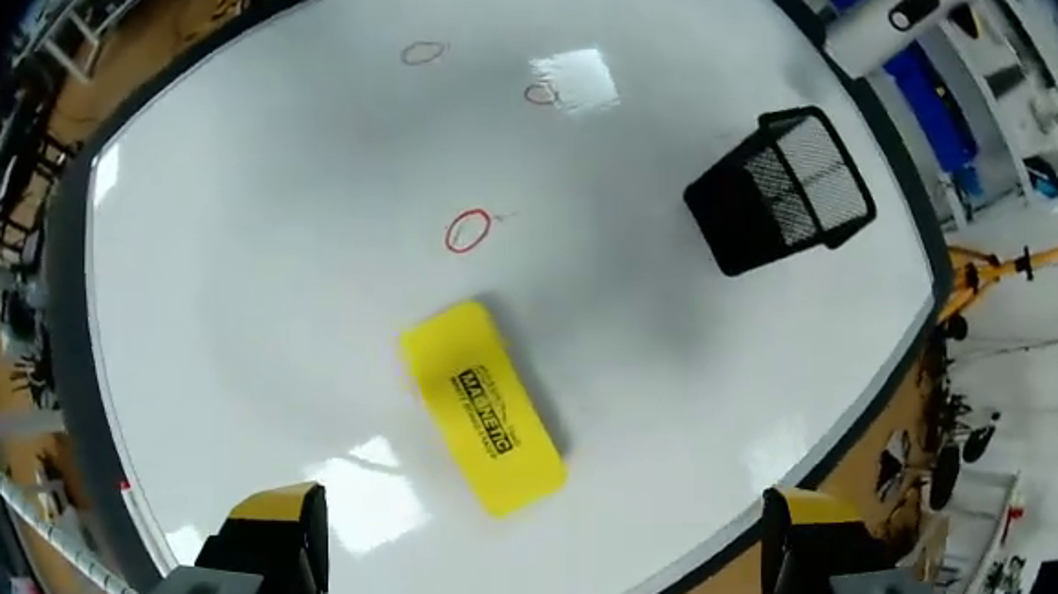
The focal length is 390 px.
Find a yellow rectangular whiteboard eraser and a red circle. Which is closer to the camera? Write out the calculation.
Yellow rectangular whiteboard eraser: pixel (475, 398), depth ≈ 18.8 cm
Red circle: pixel (475, 211), depth ≈ 22.5 cm
Comparison: 18.8 < 22.5
Answer: yellow rectangular whiteboard eraser
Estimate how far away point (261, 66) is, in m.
0.207
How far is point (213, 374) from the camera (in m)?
0.182
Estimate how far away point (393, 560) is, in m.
0.192
